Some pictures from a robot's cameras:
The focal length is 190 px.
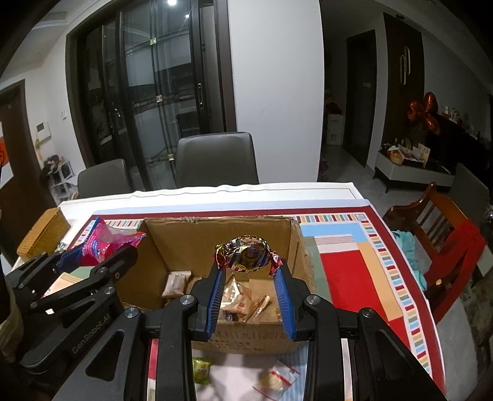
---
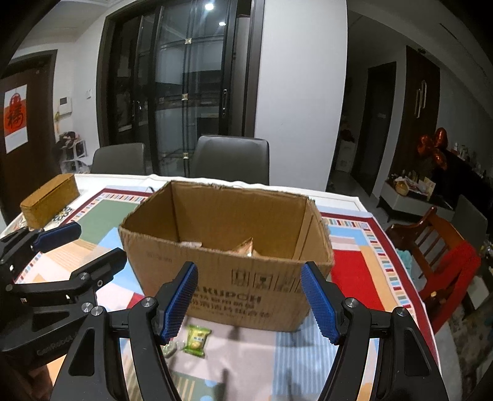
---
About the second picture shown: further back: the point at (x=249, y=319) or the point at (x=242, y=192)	point at (x=242, y=192)
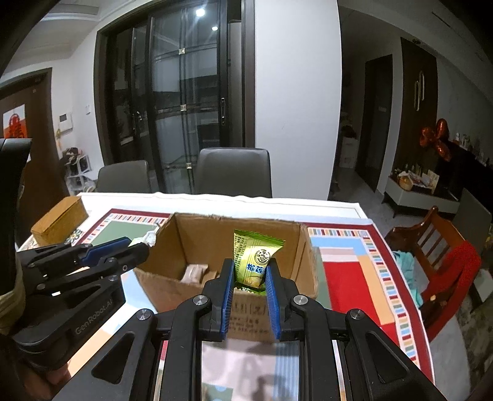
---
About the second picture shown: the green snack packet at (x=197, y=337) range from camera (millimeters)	211
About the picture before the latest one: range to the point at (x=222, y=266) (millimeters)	169
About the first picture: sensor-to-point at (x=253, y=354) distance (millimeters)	228
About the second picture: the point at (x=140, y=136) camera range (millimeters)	1499
